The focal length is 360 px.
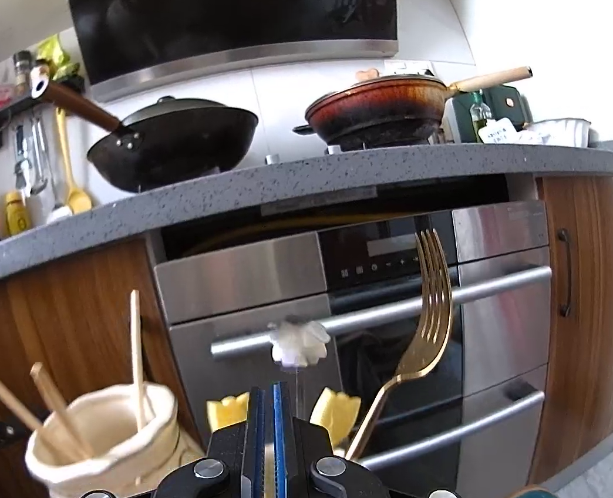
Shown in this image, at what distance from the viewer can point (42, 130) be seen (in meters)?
0.80

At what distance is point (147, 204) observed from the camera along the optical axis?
1.209 feet

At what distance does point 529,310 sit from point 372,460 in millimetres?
344

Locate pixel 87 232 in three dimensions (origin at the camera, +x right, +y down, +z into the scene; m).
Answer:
(-0.244, -0.027, 0.356)

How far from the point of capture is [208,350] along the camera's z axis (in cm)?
41.5

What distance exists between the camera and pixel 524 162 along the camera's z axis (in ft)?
1.50

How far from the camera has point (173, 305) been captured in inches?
15.96

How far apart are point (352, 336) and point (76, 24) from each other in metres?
1.00

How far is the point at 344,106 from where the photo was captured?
0.66 meters

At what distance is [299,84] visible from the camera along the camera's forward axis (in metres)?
0.98

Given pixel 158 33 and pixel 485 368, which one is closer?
pixel 485 368

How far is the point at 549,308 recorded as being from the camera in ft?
1.69

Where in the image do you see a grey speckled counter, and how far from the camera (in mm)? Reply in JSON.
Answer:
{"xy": [328, 173], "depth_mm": 404}

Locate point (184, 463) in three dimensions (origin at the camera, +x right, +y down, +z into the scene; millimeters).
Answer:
(-54, 94, 133)

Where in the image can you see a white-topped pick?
[299, 343]

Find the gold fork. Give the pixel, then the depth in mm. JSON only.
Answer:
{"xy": [428, 326], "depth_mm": 140}

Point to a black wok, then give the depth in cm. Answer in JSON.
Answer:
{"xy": [175, 141], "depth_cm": 57.9}

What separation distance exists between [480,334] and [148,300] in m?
0.46

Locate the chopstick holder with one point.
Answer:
[104,443]

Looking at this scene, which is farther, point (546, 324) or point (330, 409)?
point (546, 324)

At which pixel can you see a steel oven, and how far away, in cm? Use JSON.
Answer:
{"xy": [387, 320], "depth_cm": 41.0}

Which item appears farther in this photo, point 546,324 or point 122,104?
point 122,104

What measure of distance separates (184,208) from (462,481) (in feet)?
2.07
